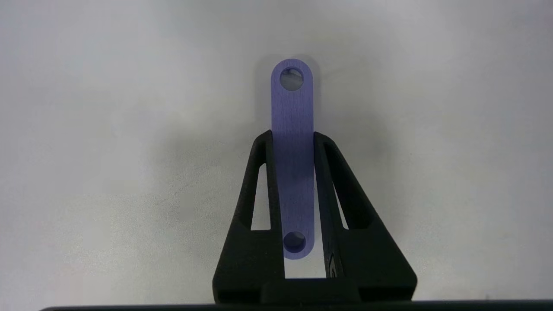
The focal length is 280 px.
Can you estimate how far the spot at pixel x=142, y=80 is from the spot at pixel x=326, y=19? (in mm)
84 mm

Compute the depth of the spot at pixel x=326, y=19 in camera coordinates. (in mm)
118 mm

Please tell me the depth of the spot at pixel x=142, y=80 as seen from the camera. (in mm)
120 mm

Camera distance of the spot at pixel x=386, y=85? (in mm)
121 mm

What depth does the camera see the spot at pixel x=148, y=36 at? (in mm)
119 mm

Judging from the image, how far is the spot at pixel x=386, y=85 from the spot at pixel x=132, y=252? (in mm)
138 mm

